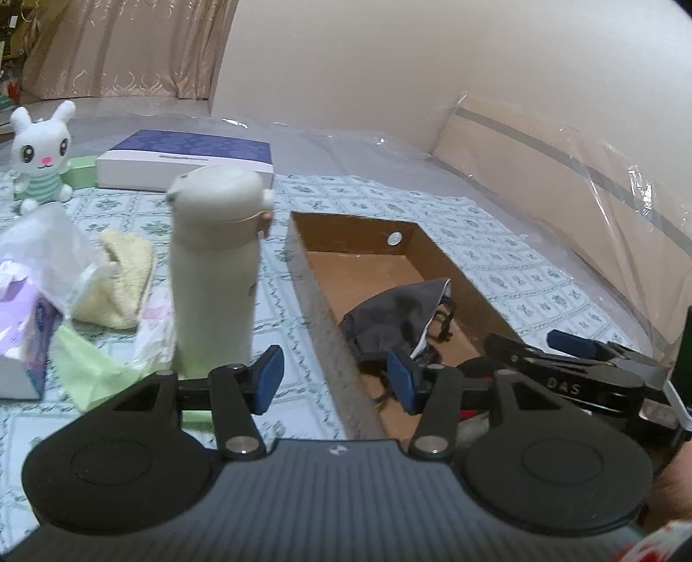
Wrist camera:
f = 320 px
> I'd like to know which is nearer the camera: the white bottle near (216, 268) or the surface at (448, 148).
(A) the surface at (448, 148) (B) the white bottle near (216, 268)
(B)
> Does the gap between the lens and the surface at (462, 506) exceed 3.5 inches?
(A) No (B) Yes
(A)
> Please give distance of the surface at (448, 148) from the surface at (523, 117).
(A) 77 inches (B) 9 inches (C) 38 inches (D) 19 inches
(D)
